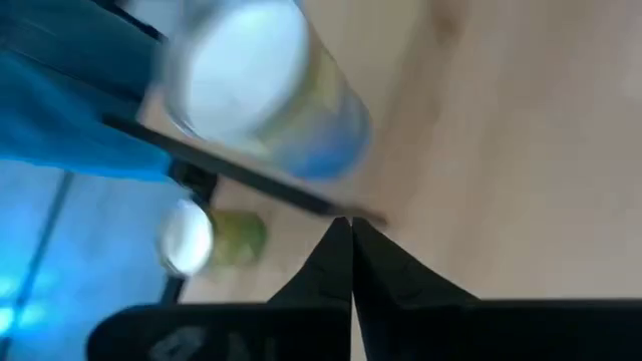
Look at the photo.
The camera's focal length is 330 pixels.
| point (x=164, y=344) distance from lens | 3.4 centimetres |
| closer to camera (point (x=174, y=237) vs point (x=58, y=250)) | Point (x=174, y=237) |
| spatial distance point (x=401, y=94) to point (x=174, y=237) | 26.9 centimetres |
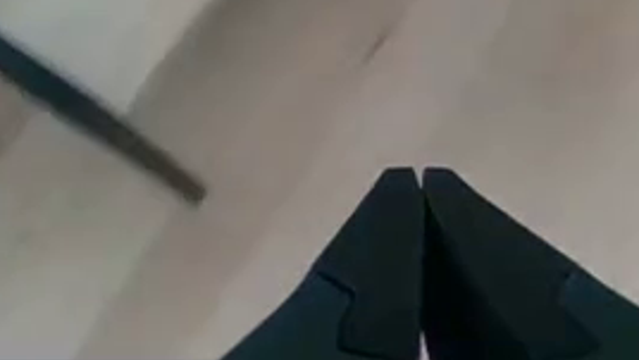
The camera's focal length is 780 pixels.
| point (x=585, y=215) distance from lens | 38.8 centimetres |
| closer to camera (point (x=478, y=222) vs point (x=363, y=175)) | Point (x=478, y=222) |
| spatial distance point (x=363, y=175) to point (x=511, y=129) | 8.0 centimetres |
